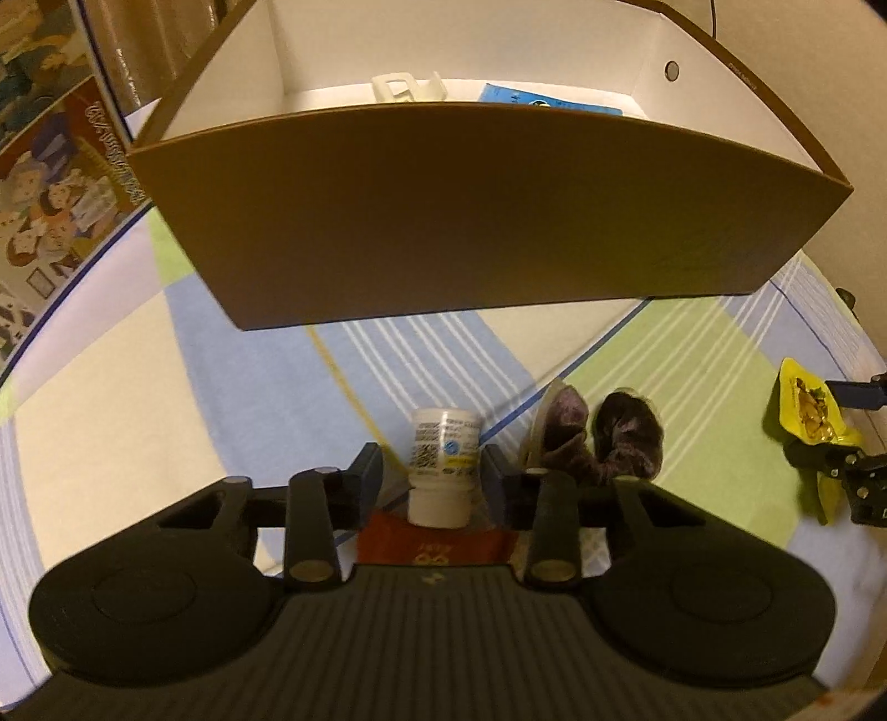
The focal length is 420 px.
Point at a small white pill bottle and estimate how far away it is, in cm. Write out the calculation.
Position in the image: (444, 441)
Endpoints: (438, 527), (447, 409)
Size in pixels = sqrt((447 - 438)**2 + (527 - 409)**2) = 118 px
Physical size ~ 4.5 cm
Depth = focal length * physical size / size in pixels = 420 * 4.5 / 118 = 16.0 cm
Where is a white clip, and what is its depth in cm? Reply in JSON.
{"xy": [432, 91], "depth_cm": 26.2}
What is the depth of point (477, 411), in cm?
18.7
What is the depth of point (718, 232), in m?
0.160
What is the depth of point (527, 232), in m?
0.154
